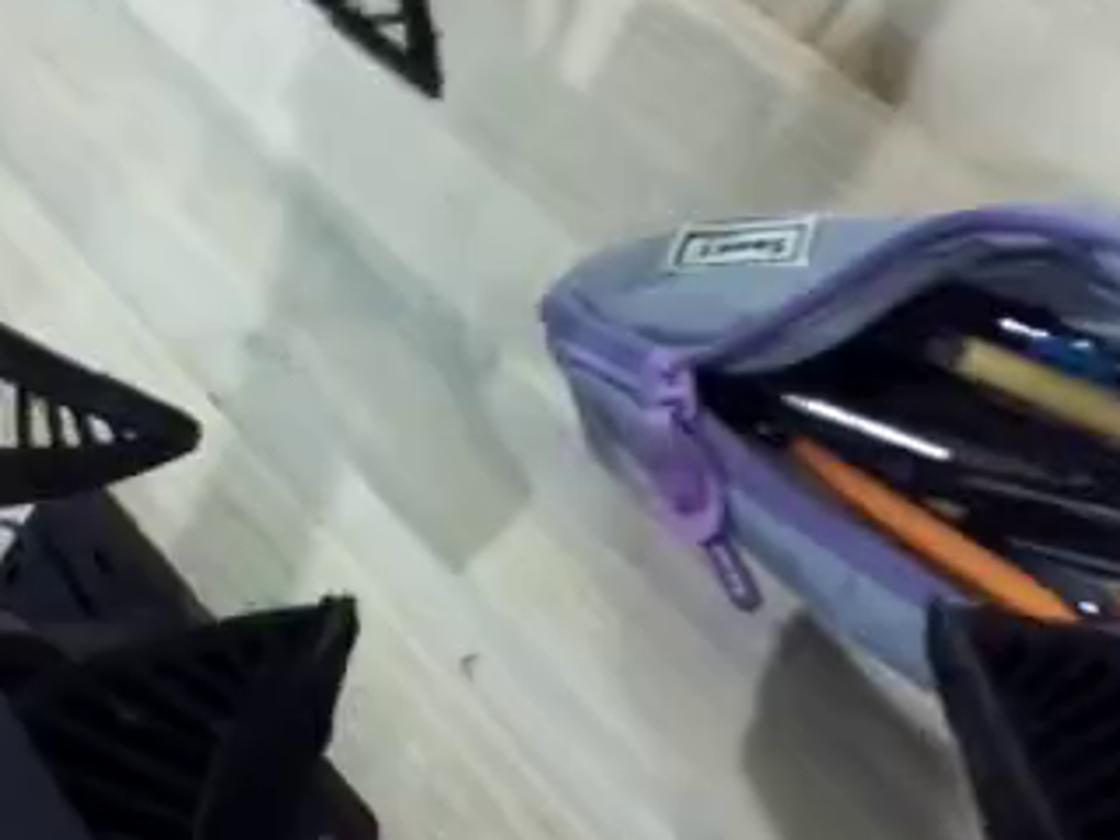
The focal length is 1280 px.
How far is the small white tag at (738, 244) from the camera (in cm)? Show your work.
True size ≈ 3.8 cm
Endpoints: (669, 248), (808, 240)
Size in pixels = √((808 - 669)² + (248 - 240)²) = 139 px
Distance = focal length × true size / size in pixels = 1280 × 3.8 / 139 = 35.0 cm
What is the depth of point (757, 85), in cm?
39.5
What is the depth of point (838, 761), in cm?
37.5
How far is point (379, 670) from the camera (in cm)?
44.8
